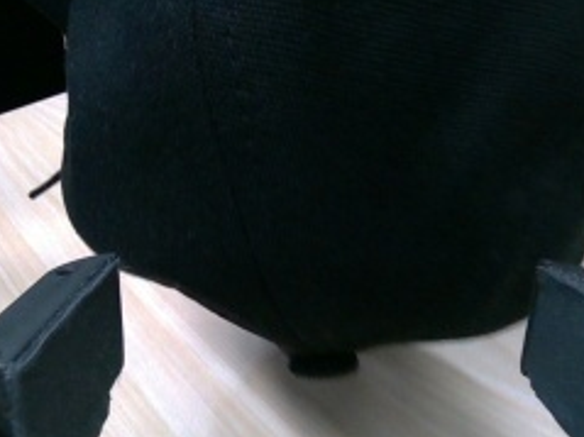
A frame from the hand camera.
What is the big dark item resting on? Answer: It is resting on a pale surface with a wood-grain look.
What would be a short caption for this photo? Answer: Dark fabric item between gripper fingers
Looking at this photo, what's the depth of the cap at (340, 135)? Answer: approx. 126mm
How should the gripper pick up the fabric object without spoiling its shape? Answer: Close the fingers gently on the fabric and lift slowly, so it isn't crushed.
